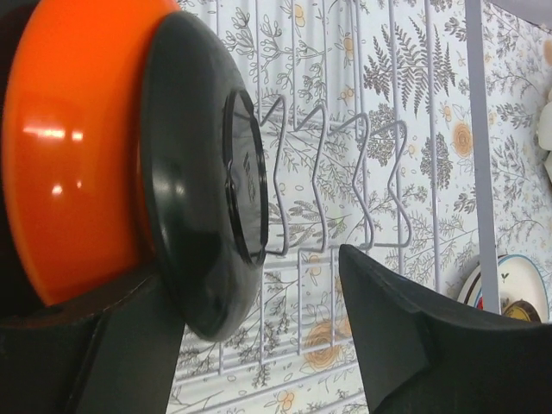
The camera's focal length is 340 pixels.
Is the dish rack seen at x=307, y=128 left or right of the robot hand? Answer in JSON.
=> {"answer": "right"}
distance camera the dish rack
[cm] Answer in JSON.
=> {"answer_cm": 27.4}
